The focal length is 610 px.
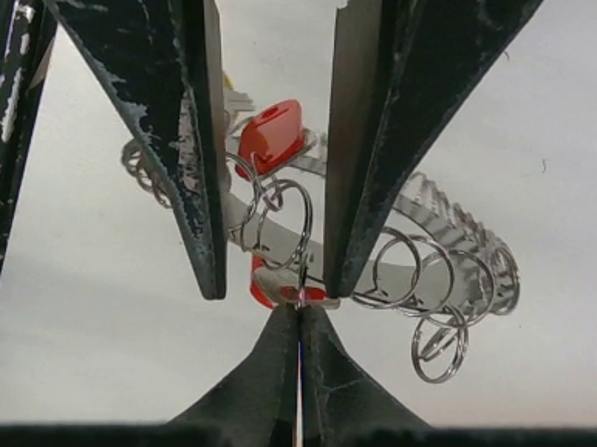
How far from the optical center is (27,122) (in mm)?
367

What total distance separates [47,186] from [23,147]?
0.089ft

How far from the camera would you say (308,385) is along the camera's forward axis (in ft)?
0.31

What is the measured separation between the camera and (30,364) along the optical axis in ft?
1.46

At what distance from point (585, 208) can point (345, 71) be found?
1.125 ft

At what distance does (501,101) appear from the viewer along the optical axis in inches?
14.63

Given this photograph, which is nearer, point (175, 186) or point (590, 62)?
point (175, 186)

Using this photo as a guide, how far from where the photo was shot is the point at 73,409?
1.520 ft

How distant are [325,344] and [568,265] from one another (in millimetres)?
363

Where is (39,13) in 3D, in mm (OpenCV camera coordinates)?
(-144, -117, 341)

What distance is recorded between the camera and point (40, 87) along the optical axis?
359 mm

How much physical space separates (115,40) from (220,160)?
1.38 inches

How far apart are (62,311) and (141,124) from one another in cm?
37.4

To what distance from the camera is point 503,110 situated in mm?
374

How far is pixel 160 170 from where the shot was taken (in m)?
0.10

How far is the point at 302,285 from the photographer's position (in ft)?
0.51

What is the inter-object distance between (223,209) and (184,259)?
0.993 ft

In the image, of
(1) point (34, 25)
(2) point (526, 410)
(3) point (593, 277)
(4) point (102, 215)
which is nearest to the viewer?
(1) point (34, 25)

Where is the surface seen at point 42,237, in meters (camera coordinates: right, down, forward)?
(-0.169, 0.009, 0.400)

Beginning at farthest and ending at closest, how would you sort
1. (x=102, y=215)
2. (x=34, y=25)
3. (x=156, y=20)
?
(x=102, y=215) → (x=34, y=25) → (x=156, y=20)

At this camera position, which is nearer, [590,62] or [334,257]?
[334,257]

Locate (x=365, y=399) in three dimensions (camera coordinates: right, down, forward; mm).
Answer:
(10, 26, 87)
